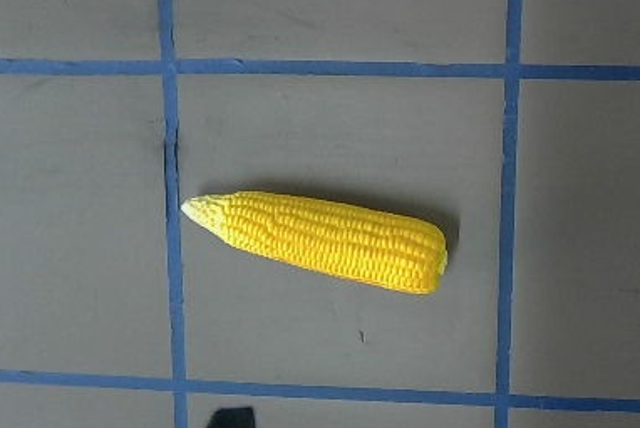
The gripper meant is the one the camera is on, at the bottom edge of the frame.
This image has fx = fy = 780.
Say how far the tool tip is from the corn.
about 35.7cm
